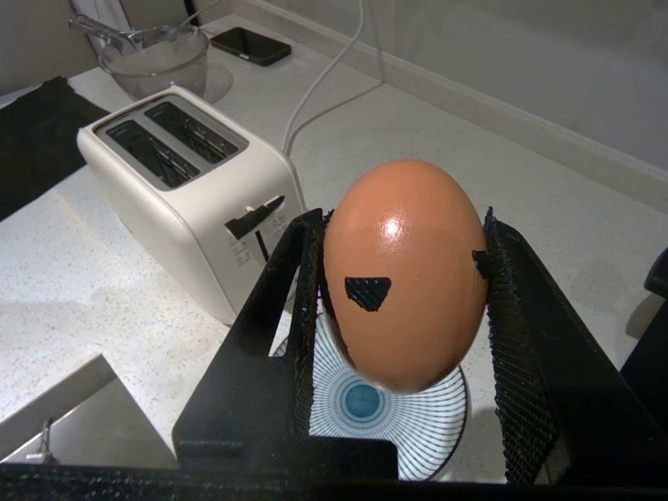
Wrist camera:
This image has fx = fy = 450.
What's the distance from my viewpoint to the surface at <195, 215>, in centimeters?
36.0 cm
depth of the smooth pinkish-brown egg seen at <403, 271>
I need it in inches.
3.7 in
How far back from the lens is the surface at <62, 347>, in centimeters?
47.7 cm
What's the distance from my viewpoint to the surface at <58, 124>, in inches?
29.6 in
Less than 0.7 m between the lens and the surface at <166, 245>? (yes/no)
yes
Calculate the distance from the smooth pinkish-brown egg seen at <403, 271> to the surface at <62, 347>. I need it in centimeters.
49.2 cm
